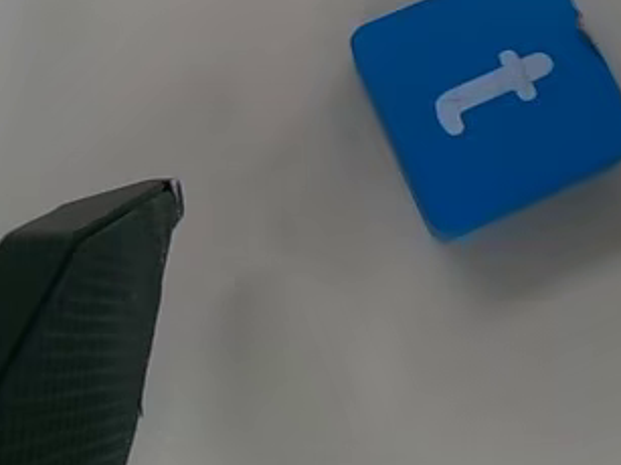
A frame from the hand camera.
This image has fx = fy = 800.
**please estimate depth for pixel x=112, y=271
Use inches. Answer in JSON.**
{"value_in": 3.3}

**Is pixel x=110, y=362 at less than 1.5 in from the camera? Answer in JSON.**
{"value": false}

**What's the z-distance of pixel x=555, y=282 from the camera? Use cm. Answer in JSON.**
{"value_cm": 12.2}

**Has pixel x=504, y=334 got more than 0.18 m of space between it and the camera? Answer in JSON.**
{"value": false}

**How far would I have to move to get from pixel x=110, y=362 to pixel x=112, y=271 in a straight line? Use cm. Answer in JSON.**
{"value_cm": 0.9}

